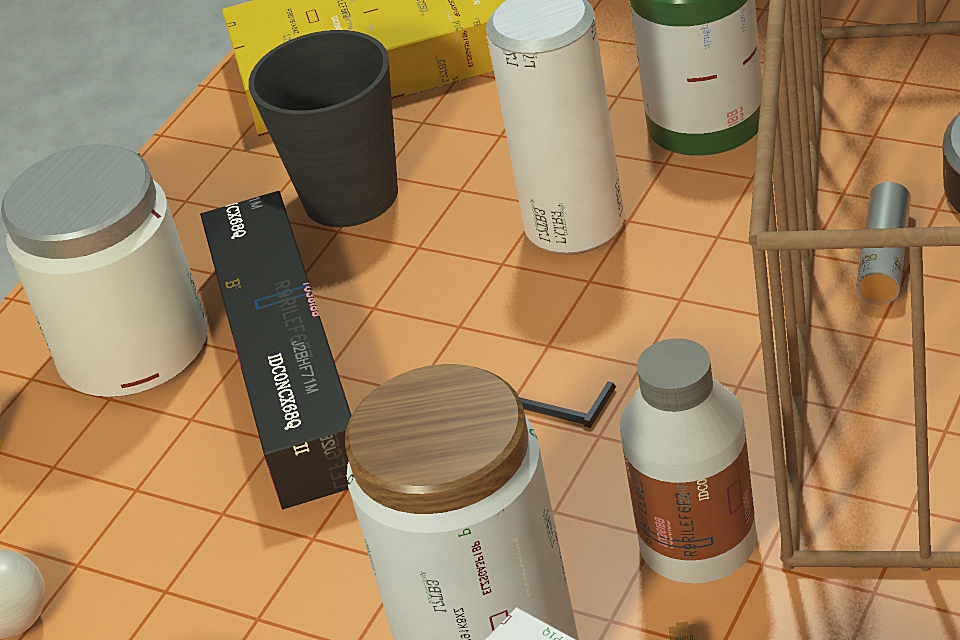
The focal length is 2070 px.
Question: How far does the camera sit from the cup at (338, 138)?
Answer: roughly 107.1cm

Question: Between the box at (281, 348) and the battery at (883, 262), how far is it?
Answer: roughly 29.3cm

Question: Range to the battery at (883, 262)?
Answer: roughly 99.6cm

Question: camera-to-surface at (239, 121) minus camera-to-box at (281, 348)?
Answer: roughly 21.7cm

Question: Length of the straight line joining the jar at (104, 270) and the cup at (338, 138)?
Answer: roughly 15.3cm

